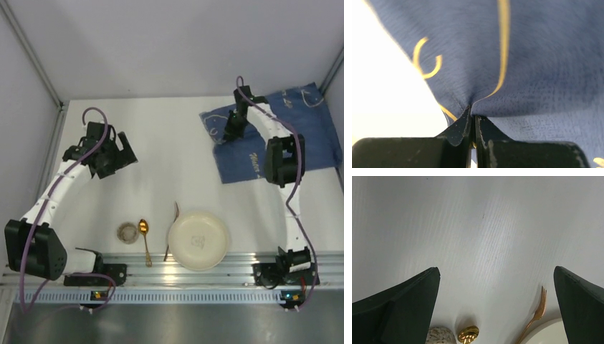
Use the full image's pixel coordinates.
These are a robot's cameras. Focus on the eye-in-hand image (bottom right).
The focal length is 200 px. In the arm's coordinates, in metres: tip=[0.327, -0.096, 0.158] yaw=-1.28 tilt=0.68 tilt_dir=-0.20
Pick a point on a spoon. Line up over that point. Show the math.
Spoon: at (467, 334)
Spot straight below the gripper: (460, 233)
Gap right in the image ≈ 0.001 m
Gap up in the image ≈ -0.164 m
Image right, in the arm's axes = (cos(yaw), sin(yaw)) = (cos(-1.28), sin(-1.28)) = (0.287, -0.958)
Image up, in the arm's axes = (-sin(yaw), cos(yaw)) = (0.958, 0.287)
Move = gap right × image right + gap up × image up = 0.001 × (0.287, -0.958) + (-0.164) × (0.958, 0.287) = (-0.157, -0.048) m
Target = tip + move = (0.327, -0.096) + (-0.157, -0.048) = (0.170, -0.144) m
Length of the move = √((-0.157)² + (-0.048)²) = 0.164 m
Lined up already (within 0.02 m)? 0.164 ≥ 0.02, so no
